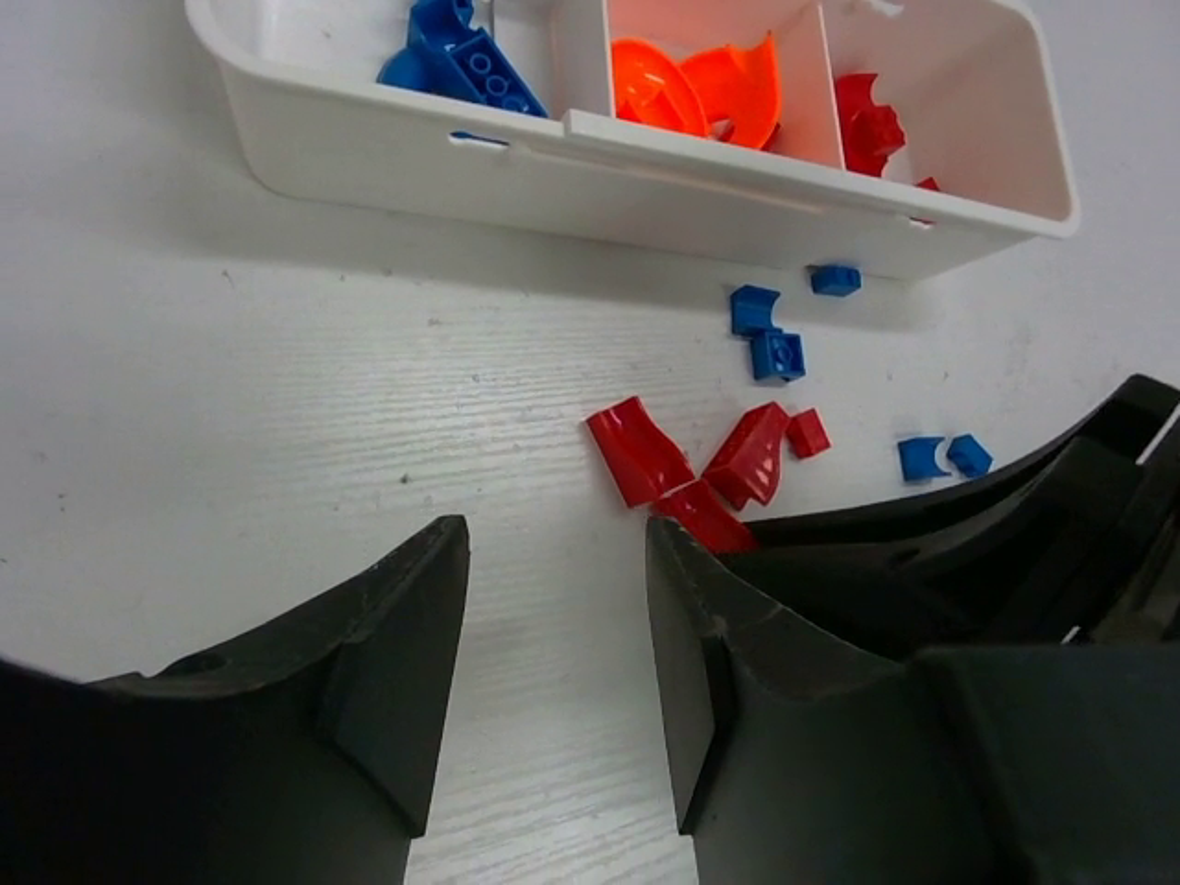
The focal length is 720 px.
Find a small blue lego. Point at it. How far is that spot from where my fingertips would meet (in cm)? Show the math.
Where the fingertips would meet: pixel (566, 531), depth ≈ 14.9 cm
Small blue lego: pixel (837, 281), depth ≈ 27.6 cm
Ahead = object depth - fingertip depth = 27.6 - 14.9 = 12.7 cm
Right of the fingertips ≈ 9.9 cm
Down from the fingertips ≈ -8.2 cm
Total distance = √(ahead² + right² + down²) = √(12.7² + 9.9² + (-8.2)²) = 18.1 cm
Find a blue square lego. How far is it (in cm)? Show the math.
Position in the image: (777, 351)
Edge pixels: (775, 329), (779, 376)
Apparent span = √((779 - 775)² + (376 - 329)²) = 47 px
True span ≈ 1.7 cm
Depth = focal length × true span / apparent span = 720 × 1.7 / 47 = 26.0 cm
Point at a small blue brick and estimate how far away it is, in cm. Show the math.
Position in the image: (751, 303)
Edge pixels: (755, 286), (755, 334)
Apparent span = 334 - 286 = 48 px
True span ≈ 1.8 cm
Depth = focal length × true span / apparent span = 720 × 1.8 / 48 = 27.0 cm
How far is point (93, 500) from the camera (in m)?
0.173
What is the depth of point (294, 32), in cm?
21.6
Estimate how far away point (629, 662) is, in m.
0.221
